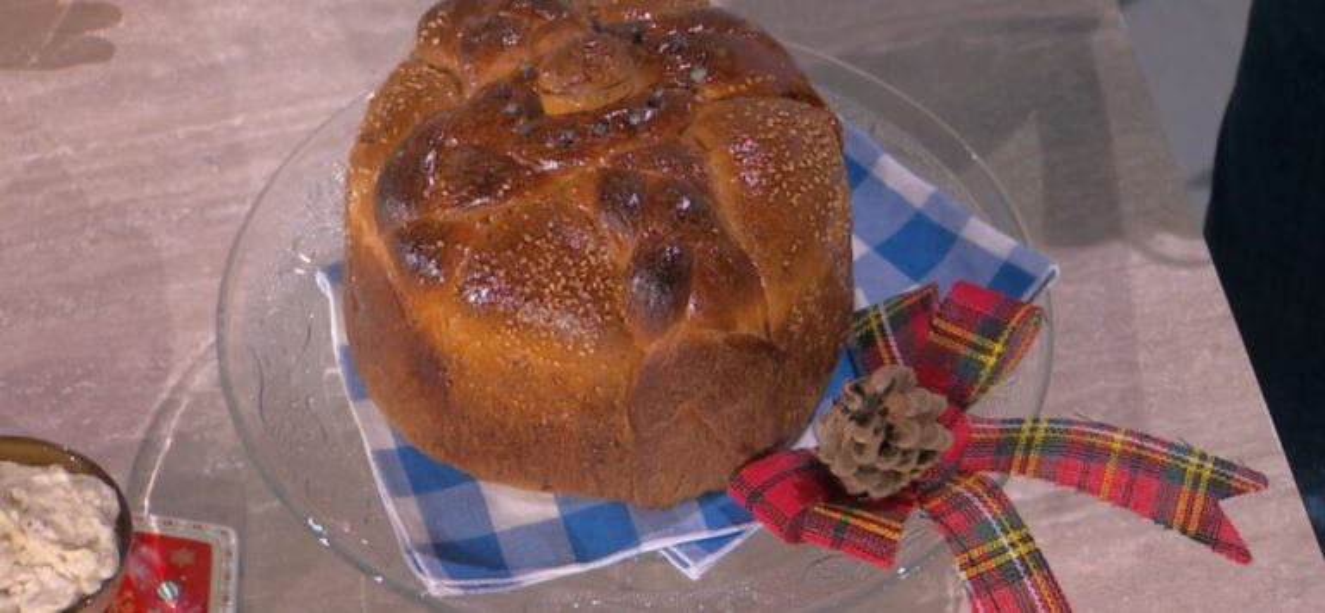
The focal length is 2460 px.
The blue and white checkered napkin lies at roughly one hundred fifteen centimetres from the camera.
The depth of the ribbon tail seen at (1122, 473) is one hundred eight centimetres.
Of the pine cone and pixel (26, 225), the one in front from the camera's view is the pine cone.
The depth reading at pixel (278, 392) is one hundred nineteen centimetres.
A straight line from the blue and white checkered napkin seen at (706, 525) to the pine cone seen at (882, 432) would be twelve centimetres long.
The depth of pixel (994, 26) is one hundred forty-eight centimetres.
